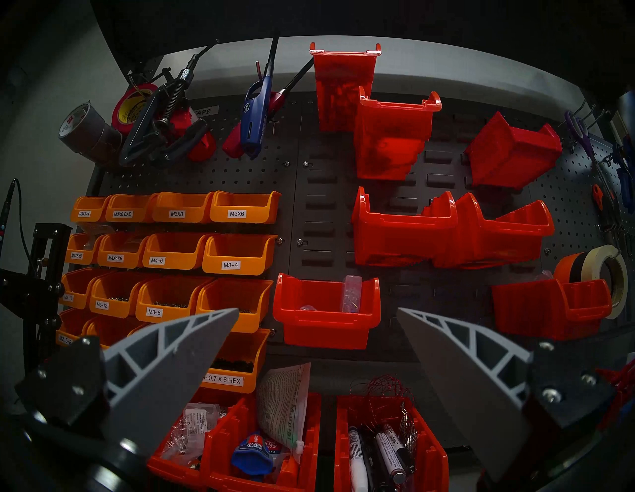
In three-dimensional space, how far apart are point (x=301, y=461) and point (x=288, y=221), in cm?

approx. 33.5 centimetres

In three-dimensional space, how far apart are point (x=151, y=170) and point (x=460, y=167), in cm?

approx. 62.7 centimetres

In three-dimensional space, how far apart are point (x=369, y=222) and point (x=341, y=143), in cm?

approx. 27.2 centimetres

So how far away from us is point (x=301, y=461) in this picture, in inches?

approx. 8.0 inches

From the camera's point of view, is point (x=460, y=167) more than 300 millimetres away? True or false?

true

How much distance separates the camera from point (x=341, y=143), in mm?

approx. 454 millimetres

